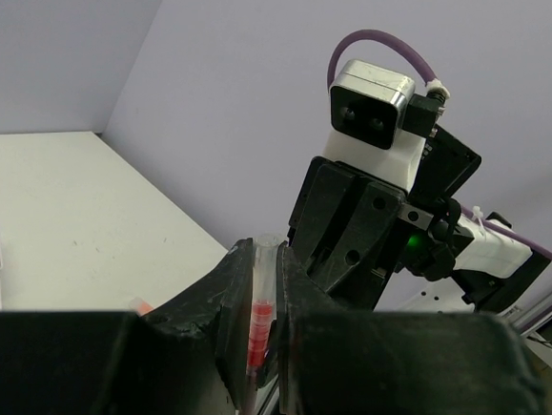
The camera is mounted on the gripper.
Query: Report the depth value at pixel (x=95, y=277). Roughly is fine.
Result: 0.59 m
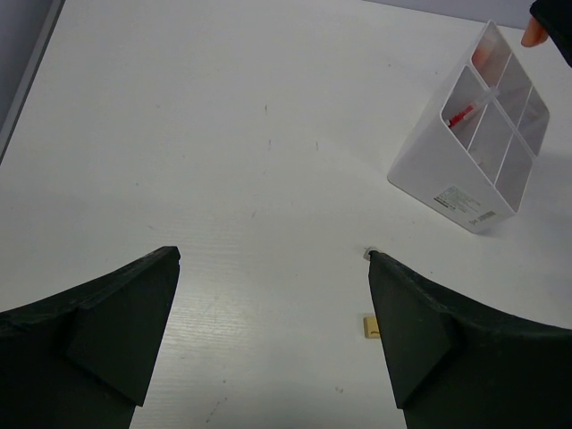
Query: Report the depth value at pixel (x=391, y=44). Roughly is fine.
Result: 0.58 m
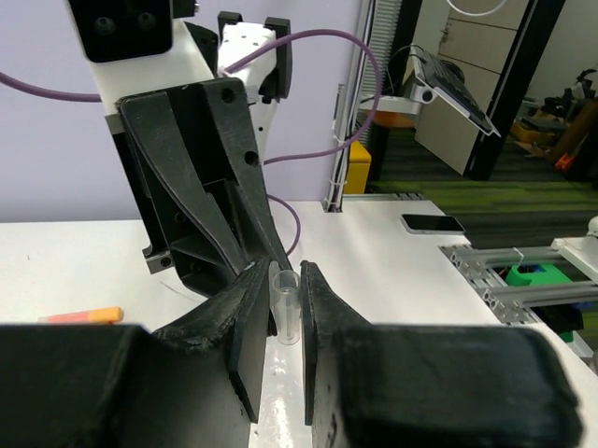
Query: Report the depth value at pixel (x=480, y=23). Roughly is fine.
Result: 3.00 m
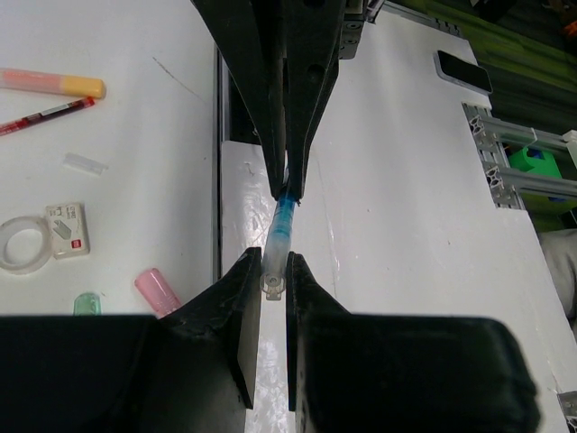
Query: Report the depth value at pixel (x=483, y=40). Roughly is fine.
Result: 2.72 m
